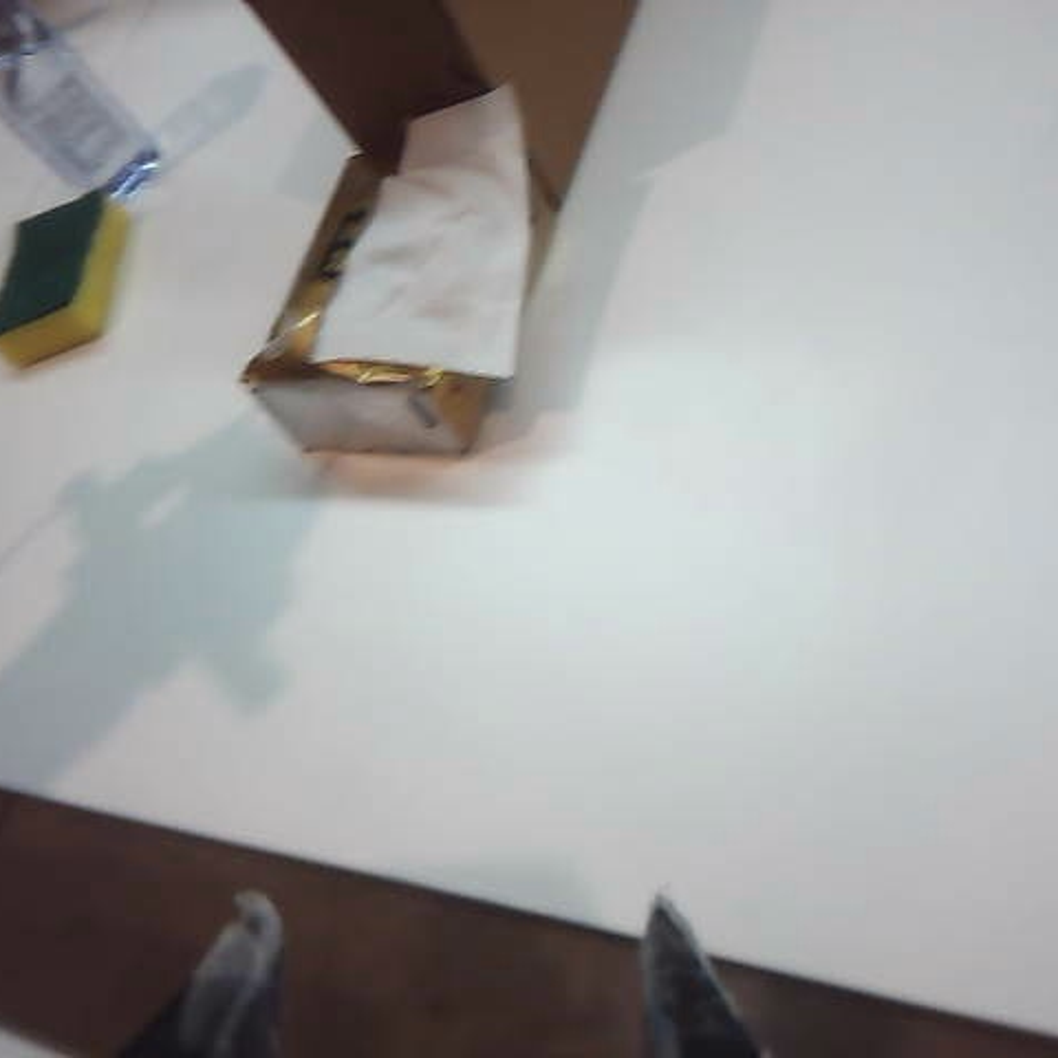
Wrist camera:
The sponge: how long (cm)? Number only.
11.8
